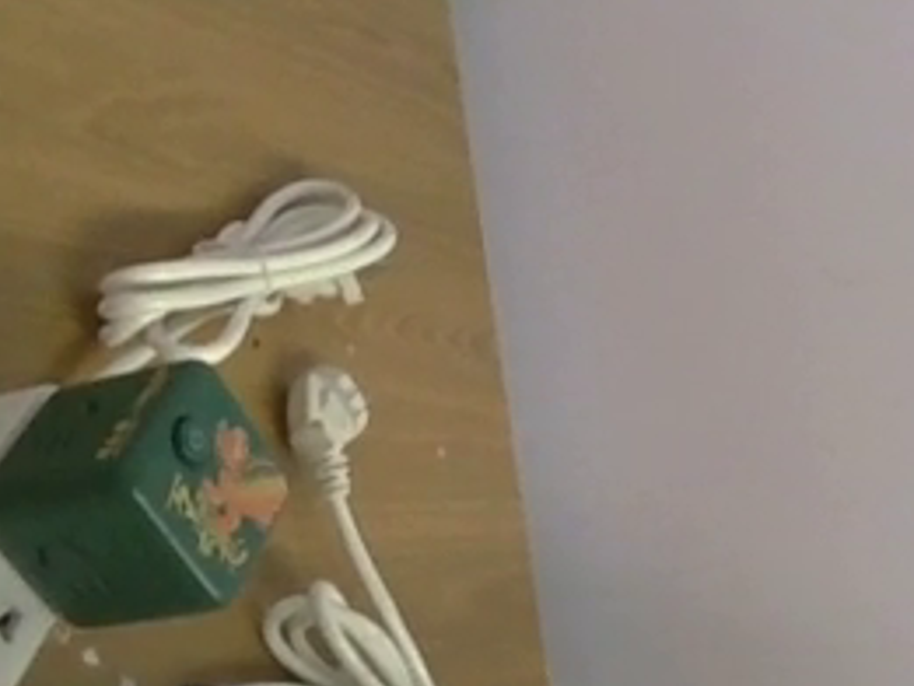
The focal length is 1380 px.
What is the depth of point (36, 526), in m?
0.37
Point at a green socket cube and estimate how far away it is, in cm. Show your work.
Position in the image: (131, 502)
Edge pixels: (40, 589), (239, 407)
Span in the image = √((239 - 40)² + (589 - 407)²) = 270 px
Actual span ≈ 7.6 cm
Depth = focal length × actual span / span in the image = 1380 × 7.6 / 270 = 38.8 cm
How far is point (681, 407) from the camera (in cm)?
81.0
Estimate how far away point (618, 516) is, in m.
0.82
